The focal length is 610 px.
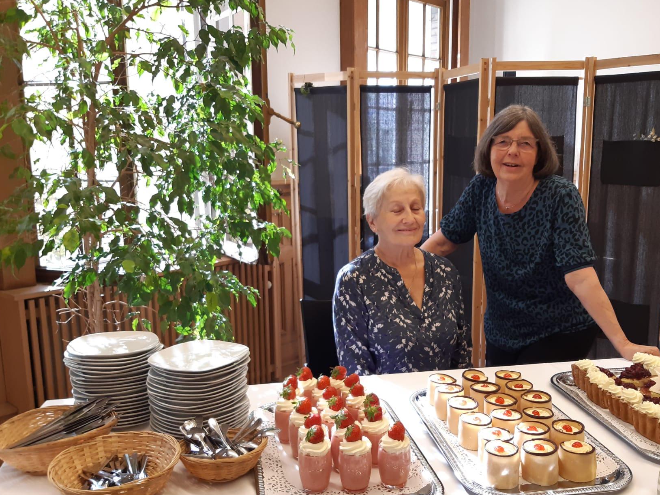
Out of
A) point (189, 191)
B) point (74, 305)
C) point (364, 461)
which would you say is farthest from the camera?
point (74, 305)

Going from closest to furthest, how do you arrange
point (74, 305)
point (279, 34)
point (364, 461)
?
point (364, 461) < point (279, 34) < point (74, 305)

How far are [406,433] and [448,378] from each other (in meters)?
0.34

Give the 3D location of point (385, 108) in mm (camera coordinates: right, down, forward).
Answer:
(338, -836, 3719)

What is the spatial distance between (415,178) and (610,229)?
1.79m

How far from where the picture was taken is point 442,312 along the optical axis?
2153 millimetres

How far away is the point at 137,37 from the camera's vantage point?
2444 millimetres

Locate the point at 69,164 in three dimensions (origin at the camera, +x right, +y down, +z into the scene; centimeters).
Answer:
(-97, -31, 234)

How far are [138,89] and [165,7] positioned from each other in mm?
1279

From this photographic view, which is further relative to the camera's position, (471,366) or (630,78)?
(630,78)

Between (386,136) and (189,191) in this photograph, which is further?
(386,136)

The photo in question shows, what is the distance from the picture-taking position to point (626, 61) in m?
3.15

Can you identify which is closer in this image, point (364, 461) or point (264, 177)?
point (364, 461)

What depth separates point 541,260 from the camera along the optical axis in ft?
7.31

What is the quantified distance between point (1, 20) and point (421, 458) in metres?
1.88

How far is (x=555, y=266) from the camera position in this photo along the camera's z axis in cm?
223

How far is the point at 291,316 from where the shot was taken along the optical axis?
4317 millimetres

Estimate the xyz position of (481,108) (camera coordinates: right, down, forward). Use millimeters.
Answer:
(848, -775, 3412)

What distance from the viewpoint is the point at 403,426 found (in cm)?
133

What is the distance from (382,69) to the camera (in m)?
5.05

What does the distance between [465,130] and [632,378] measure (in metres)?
2.19

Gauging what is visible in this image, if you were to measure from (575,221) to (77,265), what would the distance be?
5.92 ft

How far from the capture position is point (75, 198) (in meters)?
1.58
